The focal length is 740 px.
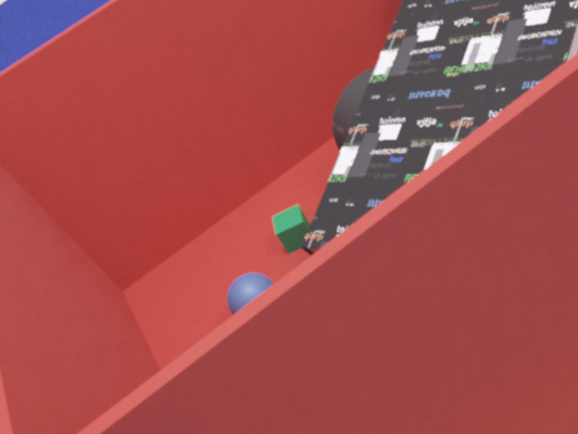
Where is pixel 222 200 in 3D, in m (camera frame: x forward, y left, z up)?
(0.700, 0.061, 0.016)

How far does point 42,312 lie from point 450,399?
228 mm

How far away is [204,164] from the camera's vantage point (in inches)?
26.63

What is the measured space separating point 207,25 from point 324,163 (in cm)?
16.5

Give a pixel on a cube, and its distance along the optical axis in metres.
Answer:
(291, 227), 0.610 metres

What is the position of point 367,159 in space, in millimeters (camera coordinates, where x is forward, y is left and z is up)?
(511, -55, 40)

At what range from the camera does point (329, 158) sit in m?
0.70

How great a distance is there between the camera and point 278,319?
269 mm

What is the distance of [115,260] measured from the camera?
2.238 feet

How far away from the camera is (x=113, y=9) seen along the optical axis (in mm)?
586

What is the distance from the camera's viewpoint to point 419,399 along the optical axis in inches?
12.78

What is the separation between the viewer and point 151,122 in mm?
638

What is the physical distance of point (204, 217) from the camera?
70.0cm
